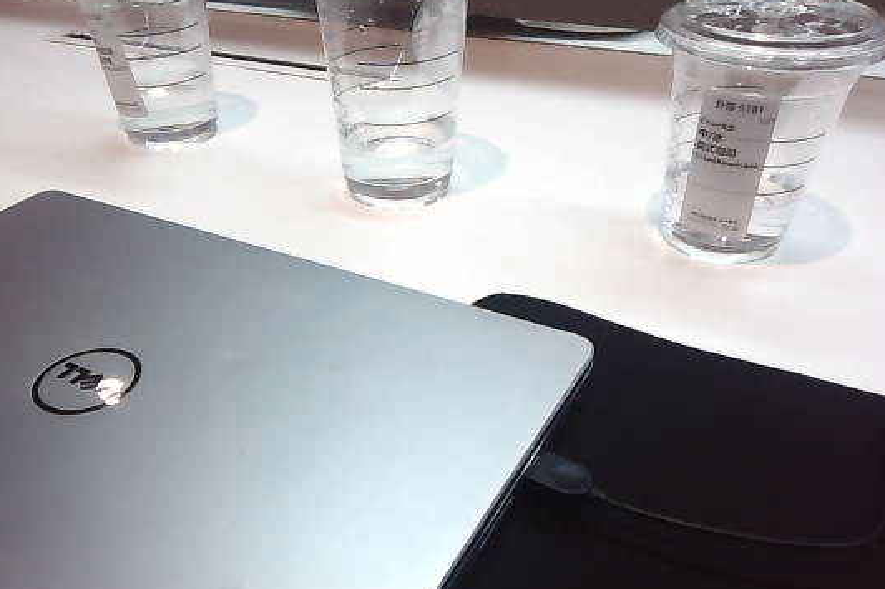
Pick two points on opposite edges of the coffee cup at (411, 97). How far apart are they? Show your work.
True size ≈ 6.8 cm
Edge pixels: (332, 97), (455, 97)
Size in pixels = 455 - 332 = 123 px
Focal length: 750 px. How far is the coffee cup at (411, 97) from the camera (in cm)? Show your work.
Distance = focal length * true size / size in pixels = 750 * 6.8 / 123 = 41.5 cm
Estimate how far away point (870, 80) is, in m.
0.594
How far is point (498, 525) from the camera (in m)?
0.247
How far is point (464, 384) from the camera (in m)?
0.280
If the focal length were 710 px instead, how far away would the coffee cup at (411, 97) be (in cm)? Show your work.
Distance = focal length * true size / size in pixels = 710 * 6.8 / 123 = 39.3 cm
